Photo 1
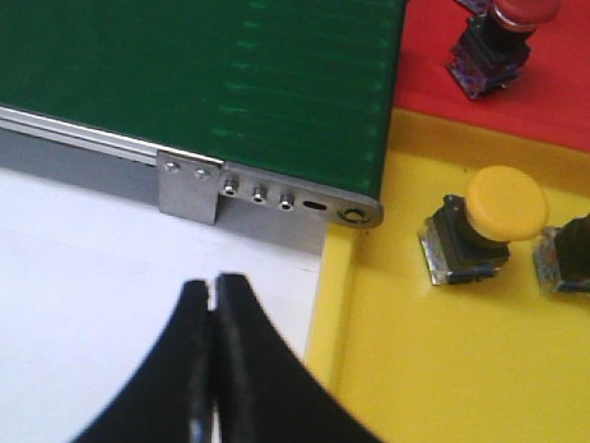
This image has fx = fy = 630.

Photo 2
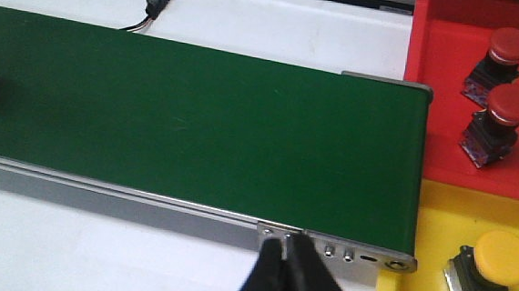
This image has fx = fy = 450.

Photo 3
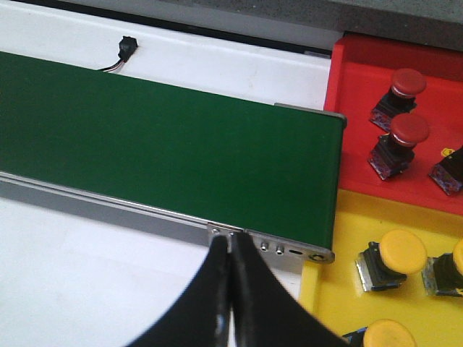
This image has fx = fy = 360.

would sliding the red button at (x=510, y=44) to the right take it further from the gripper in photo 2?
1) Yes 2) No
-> 1)
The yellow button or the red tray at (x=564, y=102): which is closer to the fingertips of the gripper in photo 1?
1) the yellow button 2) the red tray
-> 1)
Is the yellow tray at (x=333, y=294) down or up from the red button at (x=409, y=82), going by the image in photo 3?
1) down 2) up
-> 1)
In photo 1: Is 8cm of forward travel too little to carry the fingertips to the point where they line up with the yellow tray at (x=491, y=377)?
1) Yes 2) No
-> 1)
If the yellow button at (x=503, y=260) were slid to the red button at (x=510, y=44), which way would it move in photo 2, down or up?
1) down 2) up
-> 2)
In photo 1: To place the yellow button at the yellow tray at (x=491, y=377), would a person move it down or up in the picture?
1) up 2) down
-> 2)
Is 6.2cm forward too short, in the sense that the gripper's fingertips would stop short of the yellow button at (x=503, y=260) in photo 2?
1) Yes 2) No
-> 1)
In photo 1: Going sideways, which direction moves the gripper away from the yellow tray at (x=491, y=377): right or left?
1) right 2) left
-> 2)
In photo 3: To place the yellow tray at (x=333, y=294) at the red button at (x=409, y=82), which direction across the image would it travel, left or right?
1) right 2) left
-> 1)
